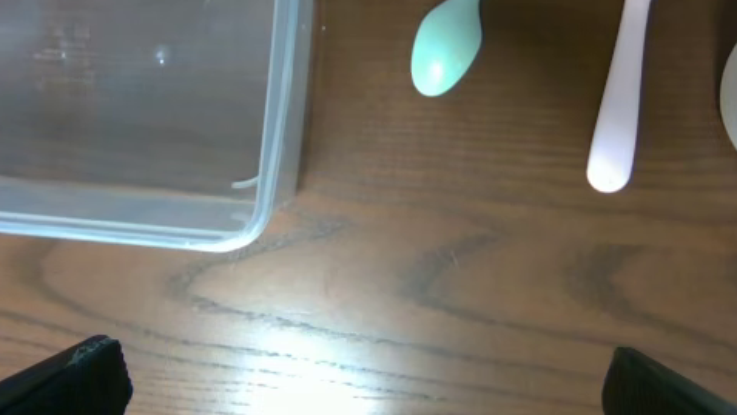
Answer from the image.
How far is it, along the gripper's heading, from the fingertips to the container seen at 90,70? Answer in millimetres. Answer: 225 millimetres
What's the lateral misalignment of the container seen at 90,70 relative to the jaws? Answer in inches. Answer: left by 6.3 inches
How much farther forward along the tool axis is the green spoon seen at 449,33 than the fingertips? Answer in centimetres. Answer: 20.2 centimetres
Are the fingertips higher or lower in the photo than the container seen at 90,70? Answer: lower
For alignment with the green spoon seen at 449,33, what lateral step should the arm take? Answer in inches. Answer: right by 1.8 inches
